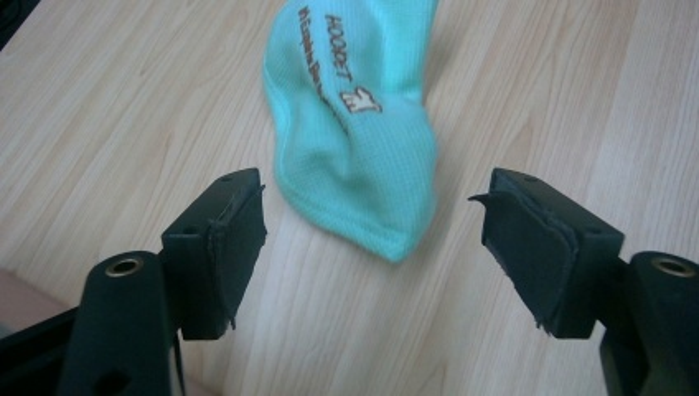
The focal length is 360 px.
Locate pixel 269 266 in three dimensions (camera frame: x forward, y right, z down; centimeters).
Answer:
(21.4, -4.8, 4.1)

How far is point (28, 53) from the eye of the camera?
1.105ft

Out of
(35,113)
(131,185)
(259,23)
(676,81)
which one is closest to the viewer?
(676,81)

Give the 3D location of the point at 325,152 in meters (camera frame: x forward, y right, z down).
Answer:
(0.195, -0.013, -0.025)

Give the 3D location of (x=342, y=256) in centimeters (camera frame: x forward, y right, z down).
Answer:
(20.7, -0.4, 3.4)

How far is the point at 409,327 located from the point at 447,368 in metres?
0.026

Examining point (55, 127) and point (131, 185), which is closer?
point (131, 185)

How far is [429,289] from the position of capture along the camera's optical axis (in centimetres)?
19.1

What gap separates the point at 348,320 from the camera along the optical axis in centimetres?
19.5

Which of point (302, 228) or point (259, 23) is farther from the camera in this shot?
point (259, 23)

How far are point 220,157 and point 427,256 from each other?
0.157 metres

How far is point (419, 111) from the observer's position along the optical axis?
0.630ft

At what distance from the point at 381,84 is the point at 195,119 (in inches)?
5.68

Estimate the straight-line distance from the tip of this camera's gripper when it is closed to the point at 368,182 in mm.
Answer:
69

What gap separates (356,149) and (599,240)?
126 millimetres

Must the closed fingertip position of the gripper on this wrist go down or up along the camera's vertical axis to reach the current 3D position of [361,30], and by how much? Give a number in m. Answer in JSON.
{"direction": "up", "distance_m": 0.101}

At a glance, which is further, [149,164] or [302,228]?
[149,164]

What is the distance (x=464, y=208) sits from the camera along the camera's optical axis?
20.2 centimetres

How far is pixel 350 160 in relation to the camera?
7.32 inches

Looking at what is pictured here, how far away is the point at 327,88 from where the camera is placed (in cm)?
18.8

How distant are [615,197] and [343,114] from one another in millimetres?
150

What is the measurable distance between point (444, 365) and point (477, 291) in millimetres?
41

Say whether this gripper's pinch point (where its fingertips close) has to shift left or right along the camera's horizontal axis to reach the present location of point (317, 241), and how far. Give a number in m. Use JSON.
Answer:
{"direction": "left", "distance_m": 0.029}

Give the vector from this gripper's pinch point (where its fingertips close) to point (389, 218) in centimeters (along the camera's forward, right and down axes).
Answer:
(6.8, 1.0, 0.8)

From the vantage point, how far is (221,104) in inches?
10.52

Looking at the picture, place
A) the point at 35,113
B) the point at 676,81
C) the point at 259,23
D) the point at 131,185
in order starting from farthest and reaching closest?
the point at 35,113
the point at 259,23
the point at 131,185
the point at 676,81

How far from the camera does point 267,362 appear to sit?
0.196 m
